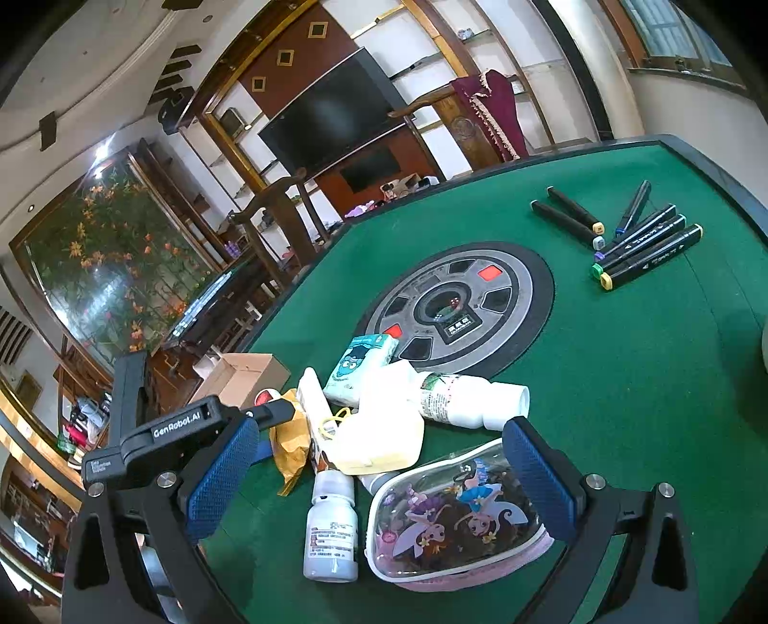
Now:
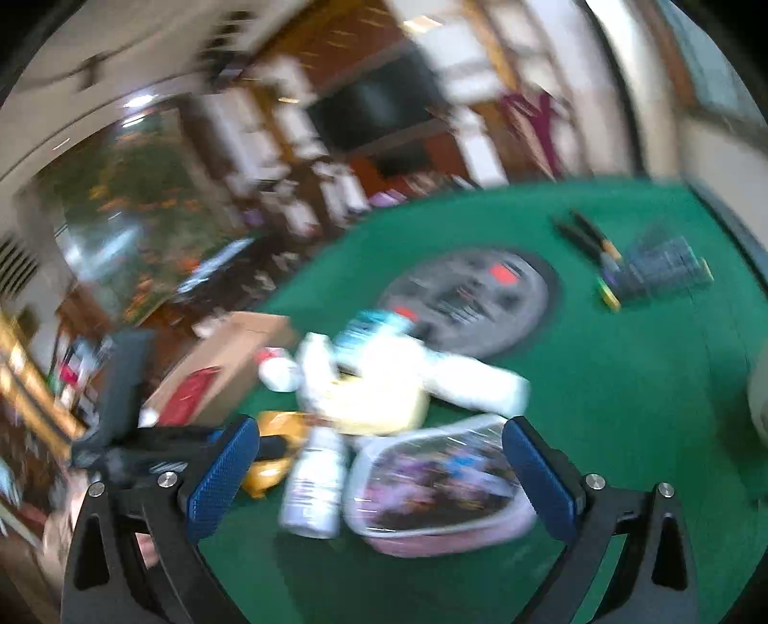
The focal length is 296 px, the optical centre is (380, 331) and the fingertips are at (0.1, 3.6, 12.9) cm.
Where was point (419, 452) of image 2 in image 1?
[429, 487]
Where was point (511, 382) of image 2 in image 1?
[515, 397]
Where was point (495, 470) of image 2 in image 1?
[507, 495]
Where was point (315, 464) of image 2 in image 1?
[326, 512]
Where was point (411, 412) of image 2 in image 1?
[417, 443]
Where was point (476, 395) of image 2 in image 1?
[480, 414]
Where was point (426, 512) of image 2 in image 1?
[443, 551]
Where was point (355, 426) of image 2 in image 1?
[361, 465]
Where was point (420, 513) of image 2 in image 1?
[438, 553]
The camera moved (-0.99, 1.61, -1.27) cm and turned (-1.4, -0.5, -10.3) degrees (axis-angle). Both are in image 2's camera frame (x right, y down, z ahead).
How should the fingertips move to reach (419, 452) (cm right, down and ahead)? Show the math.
Match in image 1: (429, 487)
Lens distortion: too large to triangulate
Depth ~ 16.1 cm
Right of the camera ~ 2.3 cm
Down from the camera ~ 7.1 cm
Offset = (right, down, depth) - fingertips = (2.3, 7.1, 16.1) - (0.1, 3.6, 12.9) = (2.2, 3.5, 3.2) cm
Would closing now pinch that exact spot? no
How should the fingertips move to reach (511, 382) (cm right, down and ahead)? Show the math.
Match in image 1: (515, 397)
Lens distortion: too large to triangulate
Depth ~ 16.8 cm
Right of the camera ~ 8.2 cm
Down from the camera ~ 3.1 cm
Offset = (right, down, depth) - fingertips = (8.2, 3.1, 16.8) - (0.1, 3.6, 12.9) = (8.1, -0.5, 3.9) cm
Would closing now pinch that exact spot? no
